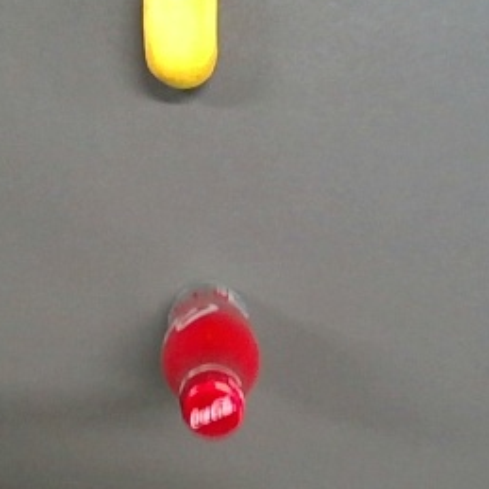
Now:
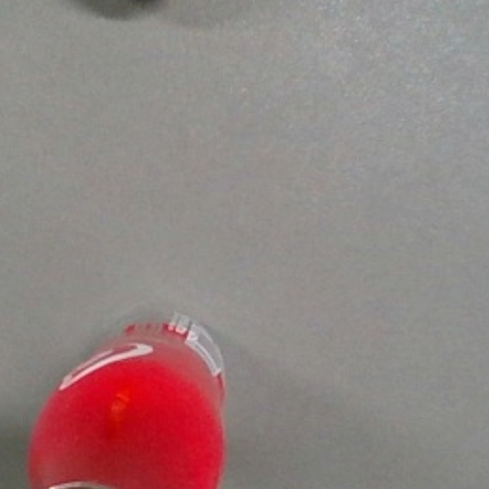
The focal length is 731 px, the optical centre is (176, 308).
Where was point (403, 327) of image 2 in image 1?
[354, 287]
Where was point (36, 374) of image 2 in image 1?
[129, 324]
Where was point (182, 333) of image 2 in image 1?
[225, 295]
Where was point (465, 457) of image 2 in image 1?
[394, 365]
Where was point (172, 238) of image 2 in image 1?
[211, 237]
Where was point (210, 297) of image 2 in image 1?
[235, 272]
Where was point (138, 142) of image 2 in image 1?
[189, 179]
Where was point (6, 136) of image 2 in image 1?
[107, 178]
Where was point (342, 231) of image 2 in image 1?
[315, 229]
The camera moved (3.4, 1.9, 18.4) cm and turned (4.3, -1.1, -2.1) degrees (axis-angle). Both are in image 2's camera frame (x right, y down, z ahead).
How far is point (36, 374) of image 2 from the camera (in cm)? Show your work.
In image 1: (129, 324)
Lens distortion: small
Without the rotation = (129, 324) rotated by (-4.3, 1.1, 2.1) degrees = (141, 378)
Parallax in x = 141 - 36 = 105 px
Pixels from centre = 141 - 176 = -35 px
Depth = (focal length * move right - pixels from centre * move ahead) / parallax = (731 * 3.4 - (-35) * 18.4) / 105 = (2485.4 - (-644)) / 105 = 3129.4 / 105 = 29.8 cm
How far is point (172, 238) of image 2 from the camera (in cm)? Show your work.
In image 1: (211, 237)
Lens distortion: small
Without the rotation = (211, 237) rotated by (-4.3, 1.1, 2.1) degrees = (226, 294)
Parallax in y = 294 - 238 = 56 px
Pixels from centre = 294 - 308 = -14 px
Depth = (focal length * move down - pixels from centre * move ahead) / parallax = (731 * 1.9 - (-14) * 18.4) / 56 = (1388.9 - (-257.6)) / 56 = 1646.5 / 56 = 29.4 cm
